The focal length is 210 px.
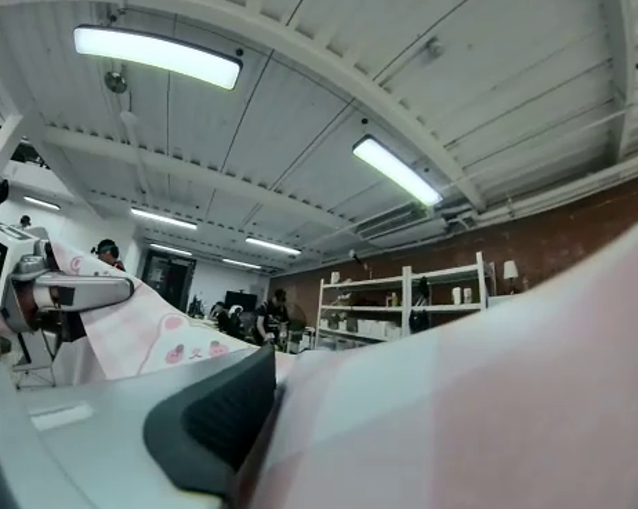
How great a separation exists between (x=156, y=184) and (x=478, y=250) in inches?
188.96

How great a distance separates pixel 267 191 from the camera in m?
2.758

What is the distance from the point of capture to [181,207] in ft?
10.946

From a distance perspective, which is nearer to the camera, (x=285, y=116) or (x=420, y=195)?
(x=285, y=116)

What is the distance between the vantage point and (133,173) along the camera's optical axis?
7.401ft

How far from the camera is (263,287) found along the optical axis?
4.760 m

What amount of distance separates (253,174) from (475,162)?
2576 millimetres

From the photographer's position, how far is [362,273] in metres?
4.009

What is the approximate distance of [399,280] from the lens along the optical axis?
2851mm

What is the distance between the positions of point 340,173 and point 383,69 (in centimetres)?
124.9

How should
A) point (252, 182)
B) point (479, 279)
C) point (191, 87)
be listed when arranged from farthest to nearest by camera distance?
1. point (252, 182)
2. point (479, 279)
3. point (191, 87)

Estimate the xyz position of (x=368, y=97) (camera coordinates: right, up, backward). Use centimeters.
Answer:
(37.1, 108.8, -125.0)

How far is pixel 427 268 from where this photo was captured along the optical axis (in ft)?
10.369

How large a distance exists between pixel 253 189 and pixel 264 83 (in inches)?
59.67

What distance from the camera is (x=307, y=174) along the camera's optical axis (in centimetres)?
240.9

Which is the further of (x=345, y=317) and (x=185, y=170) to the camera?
(x=345, y=317)

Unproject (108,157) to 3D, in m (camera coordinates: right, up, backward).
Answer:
(-2.876, 1.350, -1.870)

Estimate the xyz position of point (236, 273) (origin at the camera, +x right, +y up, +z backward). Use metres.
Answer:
(-1.919, -0.465, -4.647)

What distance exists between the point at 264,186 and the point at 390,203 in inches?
69.74

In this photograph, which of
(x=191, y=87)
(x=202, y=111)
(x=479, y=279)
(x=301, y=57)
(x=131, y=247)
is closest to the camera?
(x=301, y=57)

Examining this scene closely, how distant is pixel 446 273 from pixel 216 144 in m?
2.997

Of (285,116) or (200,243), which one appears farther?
(200,243)

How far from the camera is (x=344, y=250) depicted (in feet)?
14.526
